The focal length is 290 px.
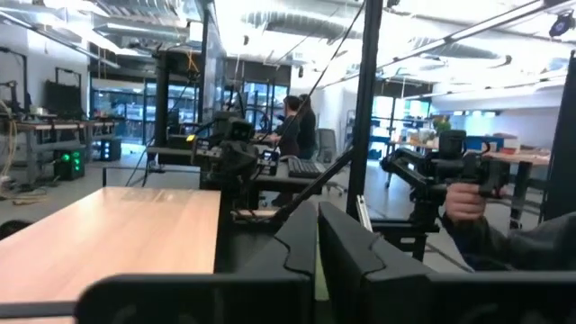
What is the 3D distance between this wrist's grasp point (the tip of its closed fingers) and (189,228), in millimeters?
298

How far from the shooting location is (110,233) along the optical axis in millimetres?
320

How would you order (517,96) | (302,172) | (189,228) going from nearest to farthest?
1. (189,228)
2. (302,172)
3. (517,96)

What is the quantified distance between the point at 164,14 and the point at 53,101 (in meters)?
2.244

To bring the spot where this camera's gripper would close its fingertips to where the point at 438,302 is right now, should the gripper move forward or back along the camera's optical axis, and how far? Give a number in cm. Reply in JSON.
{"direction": "back", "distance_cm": 7.3}

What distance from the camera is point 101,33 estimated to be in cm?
488.6

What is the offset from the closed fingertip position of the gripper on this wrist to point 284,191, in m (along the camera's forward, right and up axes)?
(1.089, -0.032, -0.090)

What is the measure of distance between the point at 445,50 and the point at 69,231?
6053 mm

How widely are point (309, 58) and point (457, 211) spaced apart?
4983 mm

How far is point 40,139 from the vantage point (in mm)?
4176

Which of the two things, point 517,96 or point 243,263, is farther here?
point 517,96

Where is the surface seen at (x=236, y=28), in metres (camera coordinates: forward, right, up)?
(4.904, -0.914, 2.305)

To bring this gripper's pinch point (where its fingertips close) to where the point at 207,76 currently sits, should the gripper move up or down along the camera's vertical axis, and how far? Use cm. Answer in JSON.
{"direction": "up", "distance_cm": 39.6}

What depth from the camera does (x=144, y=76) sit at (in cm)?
515.5

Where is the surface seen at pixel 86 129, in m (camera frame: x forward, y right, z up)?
(4.884, -3.441, 0.601)

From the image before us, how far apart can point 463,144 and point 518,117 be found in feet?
16.979

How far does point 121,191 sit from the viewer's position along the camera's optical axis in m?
0.495

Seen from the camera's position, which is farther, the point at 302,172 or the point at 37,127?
the point at 37,127

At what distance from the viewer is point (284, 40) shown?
5134 millimetres

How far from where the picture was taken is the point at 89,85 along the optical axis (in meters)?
5.021

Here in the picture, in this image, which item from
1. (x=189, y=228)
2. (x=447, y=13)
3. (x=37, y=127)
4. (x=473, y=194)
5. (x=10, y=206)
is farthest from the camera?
(x=447, y=13)

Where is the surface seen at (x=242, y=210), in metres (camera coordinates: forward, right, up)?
(0.856, -0.140, -0.133)

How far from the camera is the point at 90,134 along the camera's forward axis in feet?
16.172

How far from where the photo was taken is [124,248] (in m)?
0.288

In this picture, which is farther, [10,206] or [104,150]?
[104,150]

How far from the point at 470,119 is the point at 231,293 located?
242.36 inches

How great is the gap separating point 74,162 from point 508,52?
7.440 m
